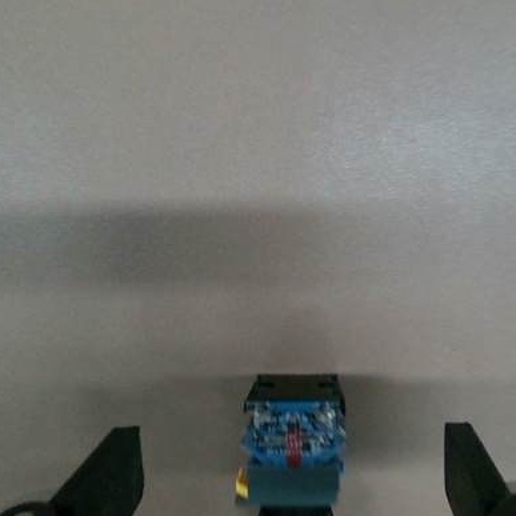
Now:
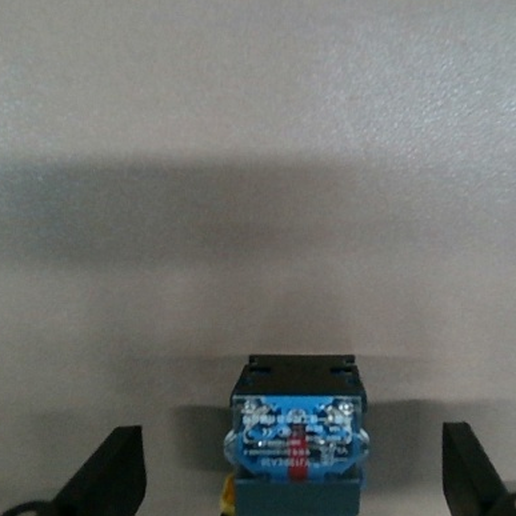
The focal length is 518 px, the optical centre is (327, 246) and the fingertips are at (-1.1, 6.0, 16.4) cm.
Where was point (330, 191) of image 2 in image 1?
[325, 237]
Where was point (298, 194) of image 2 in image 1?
[297, 240]
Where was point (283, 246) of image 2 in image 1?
[283, 283]
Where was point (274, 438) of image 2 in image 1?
[276, 434]
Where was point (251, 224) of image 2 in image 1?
[256, 265]
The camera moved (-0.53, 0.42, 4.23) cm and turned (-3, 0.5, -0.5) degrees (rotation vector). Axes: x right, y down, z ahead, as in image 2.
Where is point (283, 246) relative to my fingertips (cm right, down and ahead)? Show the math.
Same point in image 1: (283, 283)
Lens distortion: small
Without the rotation = (283, 283) rotated by (3, -0.5, 0.5) degrees = (278, 255)
Disparity in y = 255 - 246 = 9 px, too small to triangulate
Depth by eye: about 14.8 cm
Right of the camera = (x - centre x) * depth / focal length = (283 - 327) * 14.8 / 518 = -1.3 cm
Down from the camera = (y - centre y) * depth / focal length = (246 - 246) * 14.8 / 518 = 0.0 cm
From the fingertips = (right, down, depth) - fingertips = (-1.3, 0.0, 14.8) - (-1.1, 6.0, 16.4) = (-0.2, -6.0, -1.6) cm
Between the fingers? no
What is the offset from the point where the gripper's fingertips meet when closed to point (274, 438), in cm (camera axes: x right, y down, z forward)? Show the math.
Same point in image 1: (276, 434)
Lens distortion: small
Without the rotation = (276, 434) rotated by (3, -0.5, 0.5) degrees = (271, 404)
Disparity in y = 404 - 438 = -34 px
Pixels from centre = 404 - 246 = 158 px
Depth = (focal length * move down - pixels from centre * move ahead) / disparity = (518 * 0.42 - 158 * 4.23) / (-34) = (217.56 - 668.34) / (-34) = -450.78 / (-34) = 13.3 cm
Right of the camera = (x - centre x) * depth / focal length = (274 - 327) * 13.3 / 518 = -1.4 cm
Down from the camera = (y - centre y) * depth / focal length = (438 - 246) * 13.3 / 518 = 4.9 cm
From the fingertips = (right, down, depth) - fingertips = (-1.4, 4.9, 13.3) - (-1.1, 6.0, 16.4) = (-0.3, -1.1, -3.1) cm
Between the fingers? maybe
